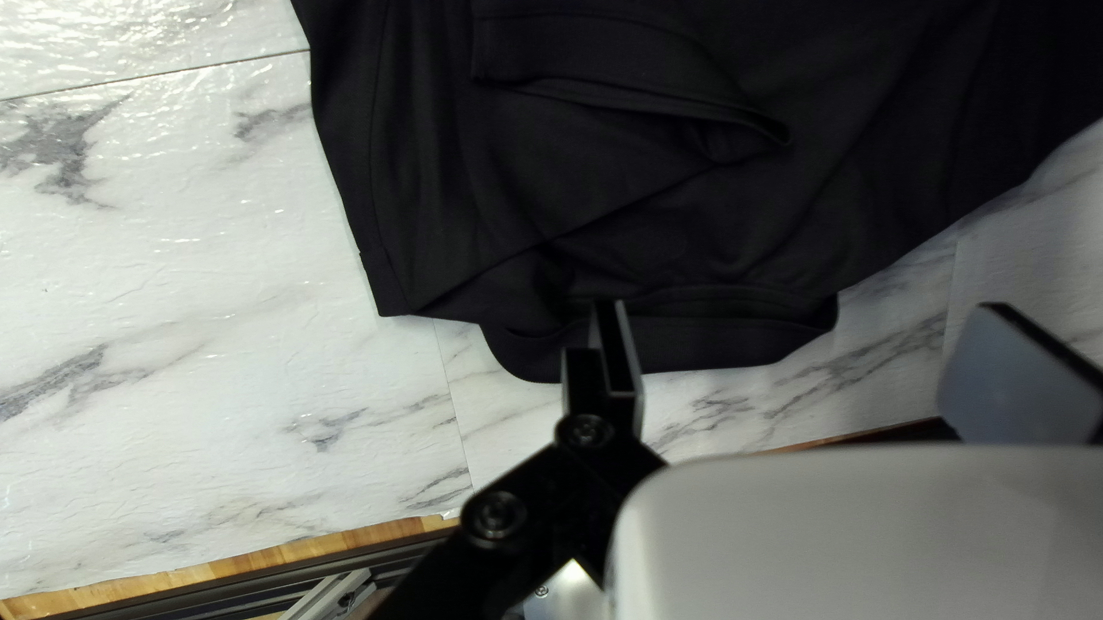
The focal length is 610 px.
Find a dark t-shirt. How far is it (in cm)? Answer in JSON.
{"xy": [687, 158], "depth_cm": 29.6}
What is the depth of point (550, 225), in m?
0.295
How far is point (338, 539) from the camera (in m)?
0.384
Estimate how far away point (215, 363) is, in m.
0.326
